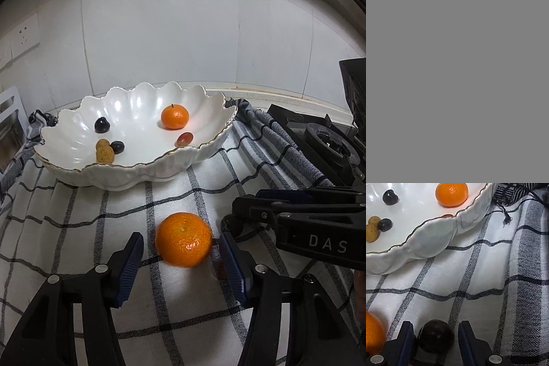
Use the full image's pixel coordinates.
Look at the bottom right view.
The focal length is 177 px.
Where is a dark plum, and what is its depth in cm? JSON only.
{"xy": [436, 335], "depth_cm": 11.7}
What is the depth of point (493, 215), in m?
0.203
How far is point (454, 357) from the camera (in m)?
0.123
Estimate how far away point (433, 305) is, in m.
0.158
